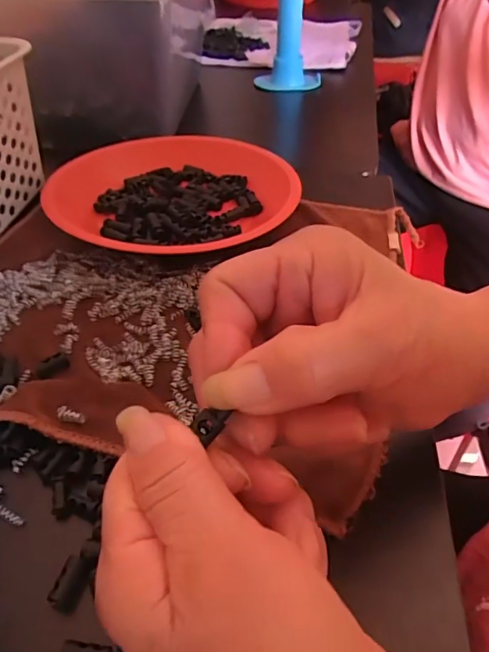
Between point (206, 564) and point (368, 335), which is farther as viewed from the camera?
point (368, 335)

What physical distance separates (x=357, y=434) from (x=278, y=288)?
0.183ft

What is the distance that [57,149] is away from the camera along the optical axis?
1.784 feet

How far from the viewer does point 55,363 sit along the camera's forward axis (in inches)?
11.28

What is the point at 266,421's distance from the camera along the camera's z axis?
0.162m

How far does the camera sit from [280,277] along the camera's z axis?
0.568 feet

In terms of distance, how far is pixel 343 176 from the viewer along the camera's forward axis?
2.943 ft

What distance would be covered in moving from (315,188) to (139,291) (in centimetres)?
64.1

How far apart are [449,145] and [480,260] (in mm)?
197

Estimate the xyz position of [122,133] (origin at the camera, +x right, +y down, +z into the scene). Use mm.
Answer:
(-127, -200, 520)

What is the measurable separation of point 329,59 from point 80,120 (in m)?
0.417

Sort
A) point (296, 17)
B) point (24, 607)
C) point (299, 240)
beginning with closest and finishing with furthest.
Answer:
1. point (299, 240)
2. point (24, 607)
3. point (296, 17)

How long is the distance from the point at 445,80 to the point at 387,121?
66.3 cm

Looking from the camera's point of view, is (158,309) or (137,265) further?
(137,265)

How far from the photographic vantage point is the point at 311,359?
153 mm

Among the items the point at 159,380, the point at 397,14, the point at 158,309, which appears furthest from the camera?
the point at 397,14

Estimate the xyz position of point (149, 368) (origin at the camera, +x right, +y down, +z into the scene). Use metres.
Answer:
(-0.055, 0.025, 0.289)

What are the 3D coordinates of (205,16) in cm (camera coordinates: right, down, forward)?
(-7.8, -62.1, 100.7)

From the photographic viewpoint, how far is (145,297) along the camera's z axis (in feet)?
1.085

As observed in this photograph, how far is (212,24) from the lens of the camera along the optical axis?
1.018m

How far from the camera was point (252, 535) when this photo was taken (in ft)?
0.435

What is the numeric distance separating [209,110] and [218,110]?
0.50 inches

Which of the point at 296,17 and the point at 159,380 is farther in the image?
the point at 296,17
